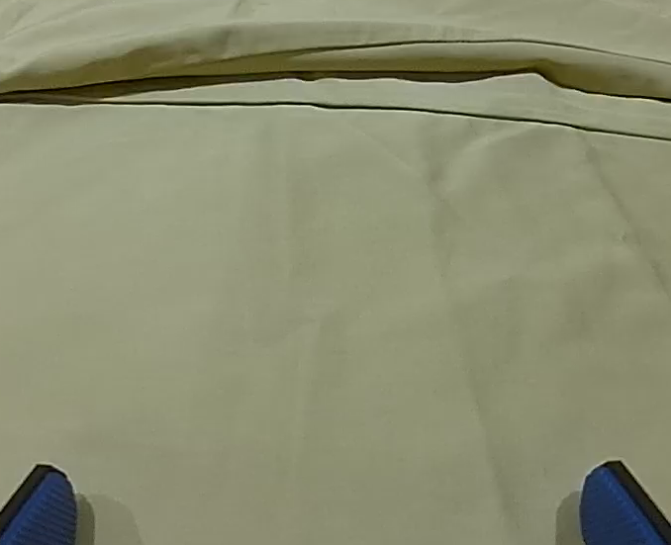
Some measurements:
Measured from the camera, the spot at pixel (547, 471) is 0.114 metres away.
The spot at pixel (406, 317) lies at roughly 0.143 metres from the camera.
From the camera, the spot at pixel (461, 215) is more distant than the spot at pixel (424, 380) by 0.039 metres.
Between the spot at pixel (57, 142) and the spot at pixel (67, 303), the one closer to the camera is the spot at pixel (67, 303).
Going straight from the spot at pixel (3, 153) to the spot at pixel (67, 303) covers 0.083 metres.
